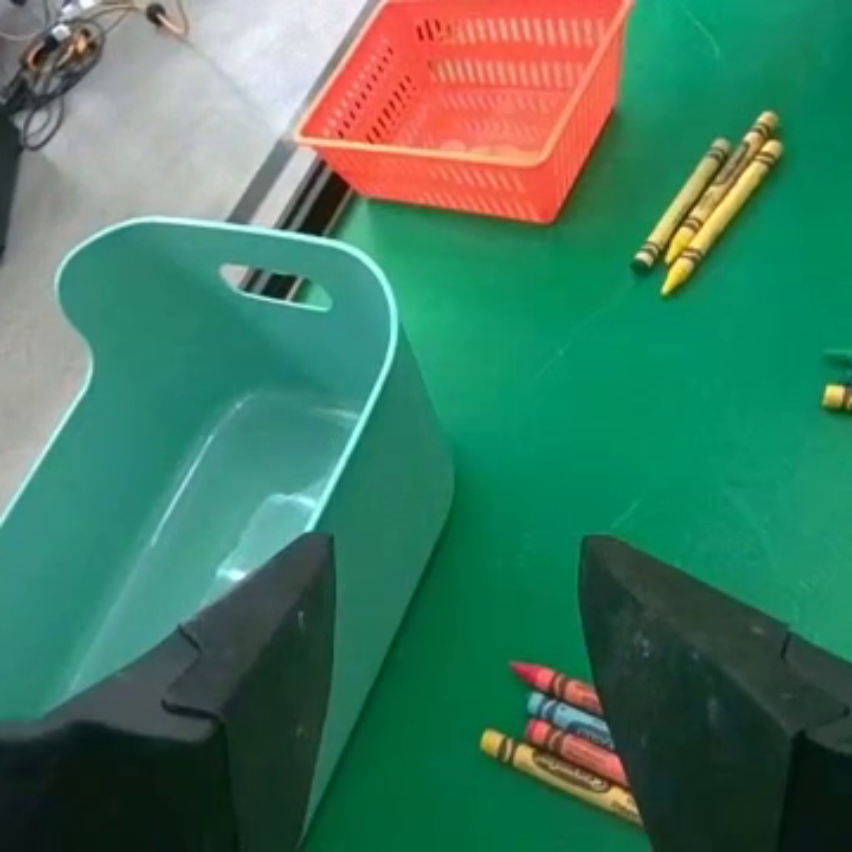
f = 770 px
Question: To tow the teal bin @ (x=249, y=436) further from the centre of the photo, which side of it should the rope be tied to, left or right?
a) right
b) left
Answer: b

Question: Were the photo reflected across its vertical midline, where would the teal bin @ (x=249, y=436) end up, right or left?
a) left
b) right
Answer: b

